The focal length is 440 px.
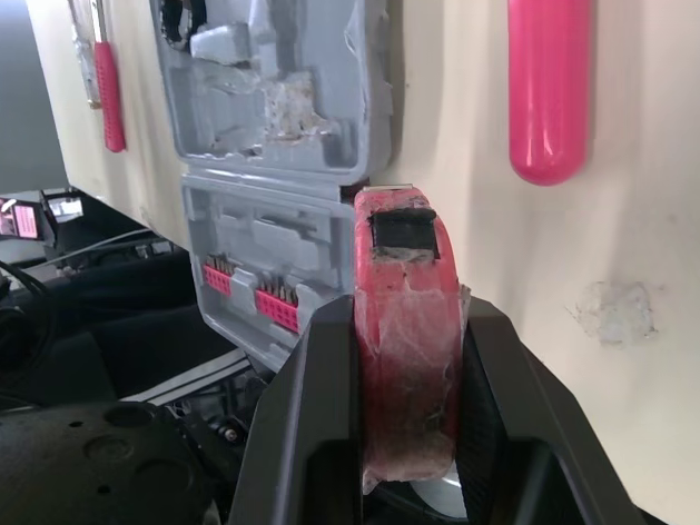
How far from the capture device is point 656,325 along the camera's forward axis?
0.131 metres

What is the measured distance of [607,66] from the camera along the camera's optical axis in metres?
0.123

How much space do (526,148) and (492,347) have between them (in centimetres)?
8.2

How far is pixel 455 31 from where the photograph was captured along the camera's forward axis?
156mm

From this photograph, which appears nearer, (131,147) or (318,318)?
(318,318)

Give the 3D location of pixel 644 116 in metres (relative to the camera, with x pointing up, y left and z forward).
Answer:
(0.041, -0.082, 0.120)

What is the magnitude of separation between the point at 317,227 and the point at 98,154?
1.497 feet

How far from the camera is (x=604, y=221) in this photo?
135mm

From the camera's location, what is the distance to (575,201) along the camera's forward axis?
0.139 meters

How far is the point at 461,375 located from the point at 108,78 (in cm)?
46.8

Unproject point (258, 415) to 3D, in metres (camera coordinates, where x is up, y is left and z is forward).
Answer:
(-0.021, 0.013, 0.061)

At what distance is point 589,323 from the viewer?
146 mm

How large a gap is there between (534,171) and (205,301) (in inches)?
11.16

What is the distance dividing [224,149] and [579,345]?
0.781 feet

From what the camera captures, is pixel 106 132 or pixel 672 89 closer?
pixel 672 89

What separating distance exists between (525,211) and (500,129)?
0.030 metres

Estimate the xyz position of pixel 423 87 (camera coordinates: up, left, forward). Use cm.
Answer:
(6.9, -2.9, 17.1)

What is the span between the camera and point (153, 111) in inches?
15.01

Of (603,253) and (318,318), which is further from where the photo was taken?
(603,253)

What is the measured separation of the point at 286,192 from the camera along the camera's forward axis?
223 mm

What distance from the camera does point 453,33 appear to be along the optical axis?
15.7cm

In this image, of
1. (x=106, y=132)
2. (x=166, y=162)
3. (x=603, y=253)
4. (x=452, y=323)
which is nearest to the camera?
(x=452, y=323)

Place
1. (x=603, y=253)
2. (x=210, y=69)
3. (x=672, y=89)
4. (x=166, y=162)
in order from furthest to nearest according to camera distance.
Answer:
(x=166, y=162)
(x=210, y=69)
(x=603, y=253)
(x=672, y=89)
